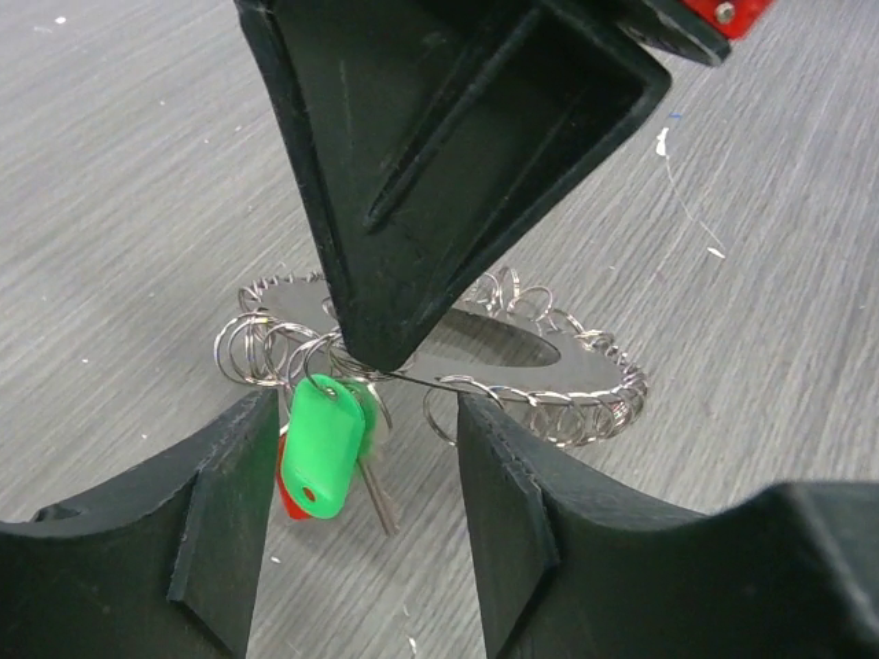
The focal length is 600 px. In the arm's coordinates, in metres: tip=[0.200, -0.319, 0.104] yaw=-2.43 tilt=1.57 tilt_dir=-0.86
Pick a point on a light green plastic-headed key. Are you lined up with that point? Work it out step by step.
Light green plastic-headed key: pixel (327, 418)
Going straight down, the gripper lands at: (367, 404)
Offset right in the image ≈ -0.011 m
Offset up in the image ≈ -0.001 m
Image right, in the arm's axes = (cos(yaw), sin(yaw)) = (cos(-2.43), sin(-2.43)) = (-0.757, -0.653)
Image up, in the arm's axes = (-sin(yaw), cos(yaw)) = (0.653, -0.757)
Move = offset right * image right + offset up * image up = -0.011 * (-0.757, -0.653) + (-0.001) * (0.653, -0.757) = (0.008, 0.008) m
Goal = tip + move = (0.200, -0.319) + (0.008, 0.008) = (0.208, -0.311) m
Length of the move = sqrt(0.008^2 + 0.008^2) = 0.011 m
Lined up (within 0.02 m)? 0.011 < 0.02, so yes
